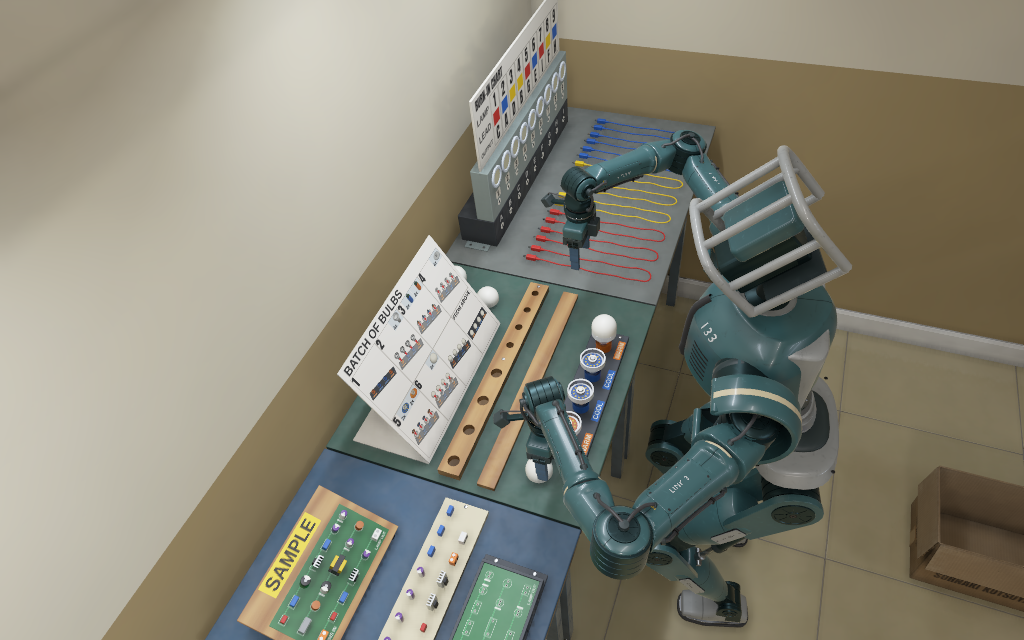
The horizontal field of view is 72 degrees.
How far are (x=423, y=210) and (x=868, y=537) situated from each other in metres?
1.670

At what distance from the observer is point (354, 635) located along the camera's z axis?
51.18 inches

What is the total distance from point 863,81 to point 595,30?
31.51 inches

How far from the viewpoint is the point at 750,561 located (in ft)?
7.051

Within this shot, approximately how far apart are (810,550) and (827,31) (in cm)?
152.1

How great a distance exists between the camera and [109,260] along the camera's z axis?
0.965m

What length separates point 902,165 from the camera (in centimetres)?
215.8

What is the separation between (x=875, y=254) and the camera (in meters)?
2.424

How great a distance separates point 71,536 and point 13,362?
0.293 meters

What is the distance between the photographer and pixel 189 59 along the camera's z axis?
101.8 centimetres

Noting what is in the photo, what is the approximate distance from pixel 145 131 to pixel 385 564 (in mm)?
887

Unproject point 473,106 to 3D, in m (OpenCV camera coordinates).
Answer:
(-0.091, -0.504, 1.662)

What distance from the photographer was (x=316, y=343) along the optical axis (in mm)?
1492

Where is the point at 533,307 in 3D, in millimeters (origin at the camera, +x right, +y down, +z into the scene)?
(54, -32, 1780)

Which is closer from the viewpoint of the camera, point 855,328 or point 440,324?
point 440,324

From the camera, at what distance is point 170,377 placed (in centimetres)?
111.9

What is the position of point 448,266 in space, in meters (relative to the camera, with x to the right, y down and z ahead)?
(-0.150, -0.126, 1.657)

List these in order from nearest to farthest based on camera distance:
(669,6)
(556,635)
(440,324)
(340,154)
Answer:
(340,154) < (440,324) < (556,635) < (669,6)

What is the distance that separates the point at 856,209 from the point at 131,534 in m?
2.234

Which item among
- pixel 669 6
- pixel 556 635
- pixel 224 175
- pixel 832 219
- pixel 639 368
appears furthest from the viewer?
pixel 639 368

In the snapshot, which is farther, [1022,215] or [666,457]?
[1022,215]

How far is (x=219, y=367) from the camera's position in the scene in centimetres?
122.3

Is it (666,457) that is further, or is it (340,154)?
(666,457)
